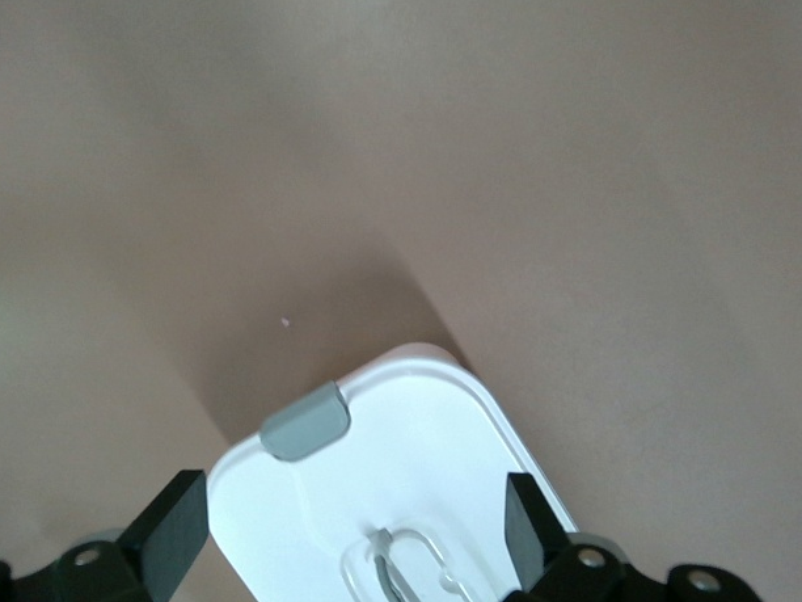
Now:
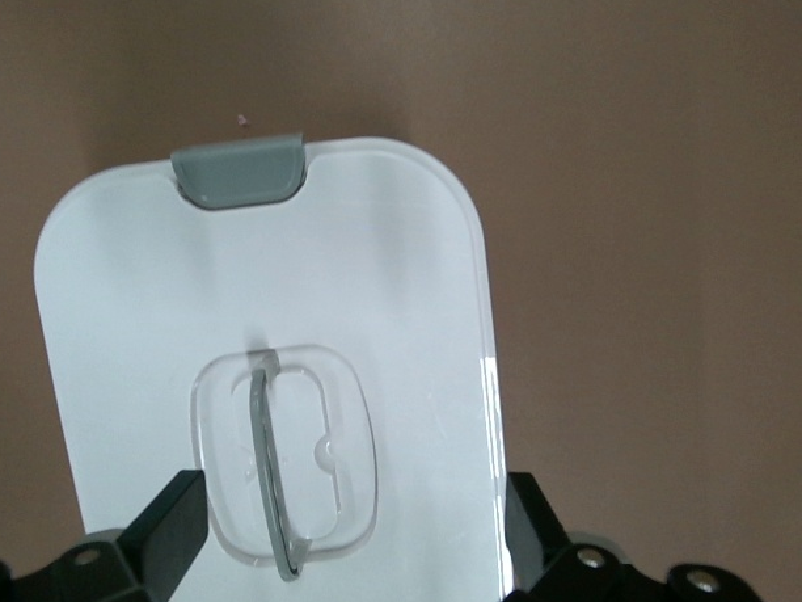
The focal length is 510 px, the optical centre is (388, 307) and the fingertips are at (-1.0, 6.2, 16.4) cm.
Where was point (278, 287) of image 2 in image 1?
[366, 490]
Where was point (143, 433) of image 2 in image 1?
out of view
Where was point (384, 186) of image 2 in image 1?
[407, 399]
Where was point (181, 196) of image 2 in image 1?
[276, 459]
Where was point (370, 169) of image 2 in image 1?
[392, 393]
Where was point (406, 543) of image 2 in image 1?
out of view
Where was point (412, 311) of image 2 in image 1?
[464, 471]
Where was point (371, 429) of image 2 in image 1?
[472, 554]
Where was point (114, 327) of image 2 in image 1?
[275, 553]
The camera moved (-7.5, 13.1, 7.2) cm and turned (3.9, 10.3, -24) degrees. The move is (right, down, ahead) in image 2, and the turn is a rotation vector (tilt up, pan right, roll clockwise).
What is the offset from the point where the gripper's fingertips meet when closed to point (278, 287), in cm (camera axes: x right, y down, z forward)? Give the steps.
Same point in image 1: (366, 490)
Lens distortion: small
With the camera's turn undone = (366, 490) rotated by (-3.9, -10.3, 24) degrees = (187, 491)
Parallax in y = 491 - 287 = 204 px
Pixels from centre = 491 - 307 = 184 px
Depth = (focal length · move down - pixels from centre · move ahead) / parallax = (510 · 13.1 - 184 · 7.2) / 204 = (6681 - 1324.8) / 204 = 5356.2 / 204 = 26.3 cm
Right of the camera = (x - centre x) · depth / focal length = (278 - 388) · 26.3 / 510 = -5.7 cm
Down from the camera = (y - centre y) · depth / focal length = (287 - 307) · 26.3 / 510 = -1.0 cm
Offset = (right, down, depth) - fingertips = (-5.7, -1.0, 26.3) - (-1.0, 6.2, 16.4) = (-4.7, -7.2, 9.9) cm
Between the fingers? no
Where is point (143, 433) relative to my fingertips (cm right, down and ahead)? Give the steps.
Same point in image 1: out of view, so can't triangulate
Depth by eye ≈ 27.1 cm
Right of the camera = (x - centre x) · depth / focal length = (143 - 388) · 27.1 / 510 = -13.0 cm
Down from the camera = (y - centre y) · depth / focal length = (433 - 307) · 27.1 / 510 = 6.7 cm
Offset = (right, down, depth) - fingertips = (-13.0, 6.7, 27.1) - (-1.0, 6.2, 16.4) = (-12.0, 0.5, 10.7) cm
Between the fingers? no
